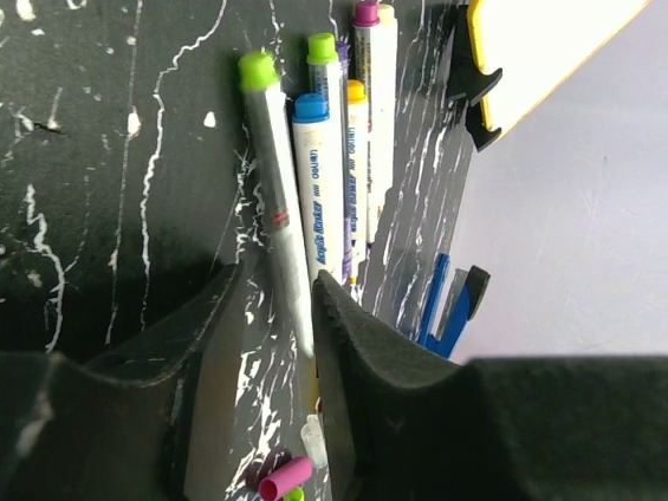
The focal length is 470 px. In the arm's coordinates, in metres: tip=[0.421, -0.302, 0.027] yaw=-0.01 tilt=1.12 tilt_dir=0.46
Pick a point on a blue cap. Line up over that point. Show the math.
Blue cap: pixel (311, 110)
Where the gripper would land: (241, 269)
Error right in the picture ≈ 0.032 m
Error up in the picture ≈ 0.047 m
Picture right, in the arm's axes = (cos(yaw), sin(yaw)) = (cos(-0.01), sin(-0.01)) = (1.000, -0.010)
Picture up, in the arm's axes = (-sin(yaw), cos(yaw)) = (0.010, 1.000)
Move = error right · picture right + error up · picture up = 0.032 · (1.000, -0.010) + 0.047 · (0.010, 1.000) = (0.032, 0.047) m
Goal = tip + move = (0.421, -0.302) + (0.032, 0.047) = (0.453, -0.255) m
Length of the move = √(0.032² + 0.047²) = 0.057 m
Lined up before the move (within 0.02 m)? 0.057 ≥ 0.02, so no
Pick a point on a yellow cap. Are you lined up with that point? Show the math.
Yellow cap: pixel (356, 92)
Where the gripper would land: (241, 269)
Error right in the picture ≈ 0.068 m
Error up in the picture ≈ 0.048 m
Picture right, in the arm's axes = (cos(yaw), sin(yaw)) = (cos(-0.01), sin(-0.01)) = (1.000, -0.010)
Picture up, in the arm's axes = (-sin(yaw), cos(yaw)) = (0.010, 1.000)
Move = error right · picture right + error up · picture up = 0.068 · (1.000, -0.010) + 0.048 · (0.010, 1.000) = (0.068, 0.047) m
Goal = tip + move = (0.421, -0.302) + (0.068, 0.047) = (0.489, -0.255) m
Length of the move = √(0.068² + 0.047²) = 0.083 m
Lined up (within 0.02 m)? 0.083 ≥ 0.02, so no
